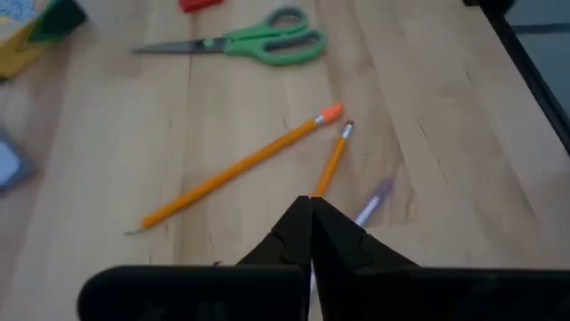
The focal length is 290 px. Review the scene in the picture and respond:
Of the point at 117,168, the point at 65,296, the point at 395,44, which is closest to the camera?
the point at 65,296

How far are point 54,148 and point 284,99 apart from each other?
0.654 feet

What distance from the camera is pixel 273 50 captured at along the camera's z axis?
0.949 ft

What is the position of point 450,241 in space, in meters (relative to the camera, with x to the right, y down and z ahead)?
(0.123, 0.058, 0.216)

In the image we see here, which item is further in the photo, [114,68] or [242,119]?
[114,68]

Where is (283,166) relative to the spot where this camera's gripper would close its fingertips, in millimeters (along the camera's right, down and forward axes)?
(-13, -17, 128)

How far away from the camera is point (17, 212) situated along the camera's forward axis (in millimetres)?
214

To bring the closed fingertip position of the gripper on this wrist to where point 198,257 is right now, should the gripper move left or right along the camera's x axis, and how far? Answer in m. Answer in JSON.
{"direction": "left", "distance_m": 0.073}

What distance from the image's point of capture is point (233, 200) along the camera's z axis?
0.734 ft

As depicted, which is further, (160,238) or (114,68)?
(114,68)

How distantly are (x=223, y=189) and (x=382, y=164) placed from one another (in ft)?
0.43

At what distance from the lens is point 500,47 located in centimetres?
30.7

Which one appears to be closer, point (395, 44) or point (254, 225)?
point (254, 225)

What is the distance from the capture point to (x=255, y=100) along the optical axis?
266mm

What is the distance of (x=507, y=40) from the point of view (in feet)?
1.02

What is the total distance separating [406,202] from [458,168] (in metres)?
0.06

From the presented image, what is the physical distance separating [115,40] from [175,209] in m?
0.20

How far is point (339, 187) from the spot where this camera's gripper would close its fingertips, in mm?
126

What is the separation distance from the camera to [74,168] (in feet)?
0.76

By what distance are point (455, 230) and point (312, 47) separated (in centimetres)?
20.9

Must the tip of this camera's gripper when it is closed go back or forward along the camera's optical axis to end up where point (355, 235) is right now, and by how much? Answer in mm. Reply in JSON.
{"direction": "back", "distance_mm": 36}

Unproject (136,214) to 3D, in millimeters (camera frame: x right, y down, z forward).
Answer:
(-113, 38, 217)

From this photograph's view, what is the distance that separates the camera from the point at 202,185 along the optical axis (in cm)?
22.3

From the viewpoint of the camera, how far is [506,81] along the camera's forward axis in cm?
28.6

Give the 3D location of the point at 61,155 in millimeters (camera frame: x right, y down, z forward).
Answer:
(-185, -7, 236)

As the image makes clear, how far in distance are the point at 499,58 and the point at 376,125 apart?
16.7cm

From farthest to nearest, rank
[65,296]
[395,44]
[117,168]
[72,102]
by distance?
[395,44], [72,102], [117,168], [65,296]
